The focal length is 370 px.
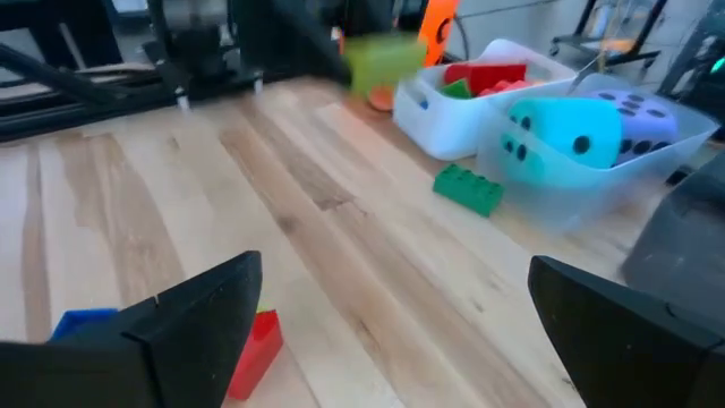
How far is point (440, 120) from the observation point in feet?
1.297

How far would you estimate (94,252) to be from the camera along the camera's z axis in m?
0.308

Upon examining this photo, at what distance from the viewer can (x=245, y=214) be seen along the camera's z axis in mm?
350

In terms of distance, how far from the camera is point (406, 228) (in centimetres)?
34.7

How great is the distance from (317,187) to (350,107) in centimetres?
18.1

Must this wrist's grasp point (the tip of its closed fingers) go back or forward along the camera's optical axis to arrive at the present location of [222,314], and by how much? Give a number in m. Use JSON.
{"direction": "back", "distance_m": 0.026}

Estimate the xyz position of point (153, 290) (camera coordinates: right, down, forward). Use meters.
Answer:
(-0.162, 0.066, 0.284)

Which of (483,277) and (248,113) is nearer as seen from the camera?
(483,277)

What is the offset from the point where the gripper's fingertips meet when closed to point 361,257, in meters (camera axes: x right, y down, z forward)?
(-0.011, 0.027, 0.208)

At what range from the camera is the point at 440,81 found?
49.8cm

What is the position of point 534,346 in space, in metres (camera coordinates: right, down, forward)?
(0.123, 0.102, 0.264)

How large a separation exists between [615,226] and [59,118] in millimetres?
626

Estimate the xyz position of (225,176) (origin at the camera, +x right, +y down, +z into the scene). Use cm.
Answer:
(-14.6, -3.1, 39.3)

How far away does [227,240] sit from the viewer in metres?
0.325

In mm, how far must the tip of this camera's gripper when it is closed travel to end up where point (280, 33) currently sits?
157

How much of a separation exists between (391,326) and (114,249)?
9.48 inches

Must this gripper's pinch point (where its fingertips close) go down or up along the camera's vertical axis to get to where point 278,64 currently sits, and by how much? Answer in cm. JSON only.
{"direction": "up", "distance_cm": 9.9}

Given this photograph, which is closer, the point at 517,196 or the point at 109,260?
the point at 109,260

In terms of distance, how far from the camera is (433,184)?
1.304ft

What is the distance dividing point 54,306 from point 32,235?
0.092 metres

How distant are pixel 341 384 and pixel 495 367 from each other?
10.6 cm

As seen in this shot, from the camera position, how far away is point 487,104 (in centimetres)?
36.6

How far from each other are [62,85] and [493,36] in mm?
3503

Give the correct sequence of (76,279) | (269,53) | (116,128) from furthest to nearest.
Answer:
(116,128), (76,279), (269,53)

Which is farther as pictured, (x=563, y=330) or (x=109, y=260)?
(x=109, y=260)

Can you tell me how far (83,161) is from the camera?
398mm

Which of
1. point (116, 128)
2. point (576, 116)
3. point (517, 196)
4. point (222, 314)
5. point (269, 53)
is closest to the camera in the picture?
point (222, 314)
